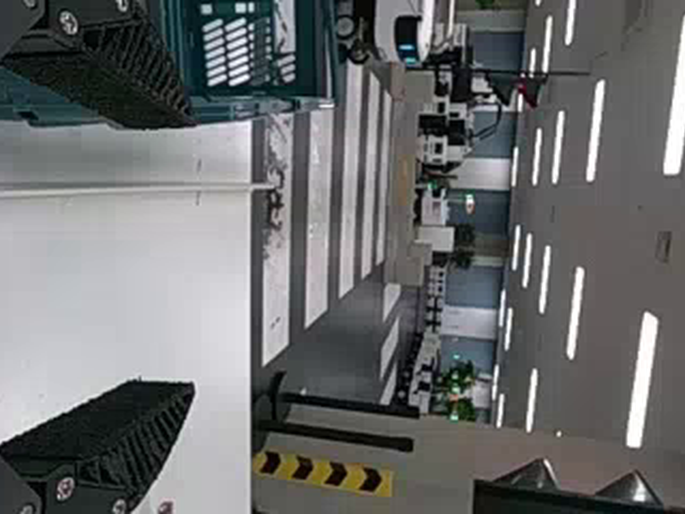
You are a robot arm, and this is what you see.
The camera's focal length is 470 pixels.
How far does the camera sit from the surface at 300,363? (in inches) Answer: 133 in or so.
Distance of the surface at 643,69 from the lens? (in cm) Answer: Looks like 438 cm.
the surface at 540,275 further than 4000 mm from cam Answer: Yes.
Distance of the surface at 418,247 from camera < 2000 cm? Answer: Yes.
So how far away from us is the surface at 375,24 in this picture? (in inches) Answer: Estimated at 134 in.
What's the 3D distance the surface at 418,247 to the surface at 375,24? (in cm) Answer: Estimated: 499 cm.
